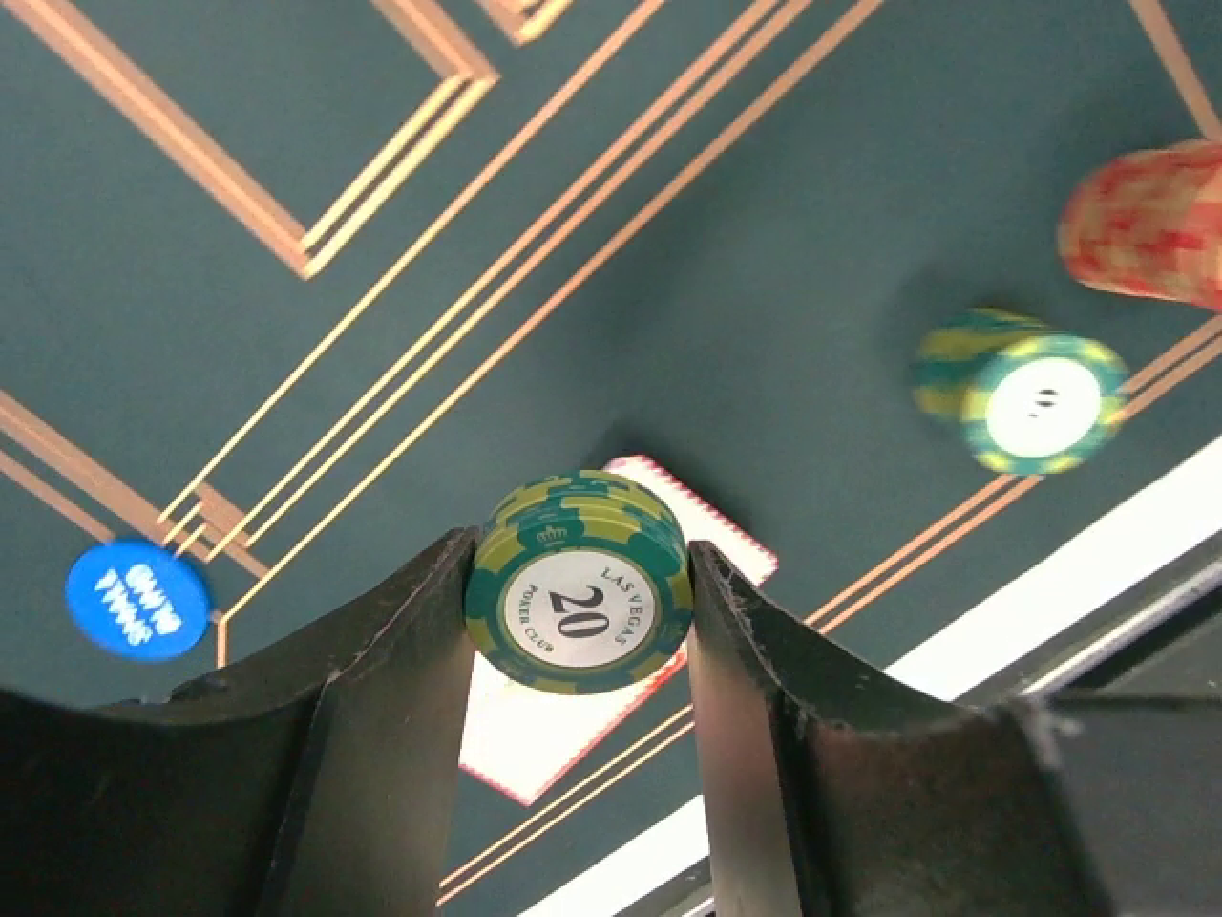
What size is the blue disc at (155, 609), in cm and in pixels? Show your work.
Real size ~ 4.9 cm
Edges: (73, 568), (203, 633)
Size in pixels = sqrt((203 - 73)**2 + (633 - 568)**2) = 145 px
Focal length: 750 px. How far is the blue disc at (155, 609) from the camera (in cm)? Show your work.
Distance = focal length * real size / size in pixels = 750 * 4.9 / 145 = 25.3 cm
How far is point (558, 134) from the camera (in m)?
0.213
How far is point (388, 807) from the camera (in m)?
0.089
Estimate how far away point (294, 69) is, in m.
0.204
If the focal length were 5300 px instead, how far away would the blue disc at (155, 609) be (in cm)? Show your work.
Distance = focal length * real size / size in pixels = 5300 * 4.9 / 145 = 179.1 cm
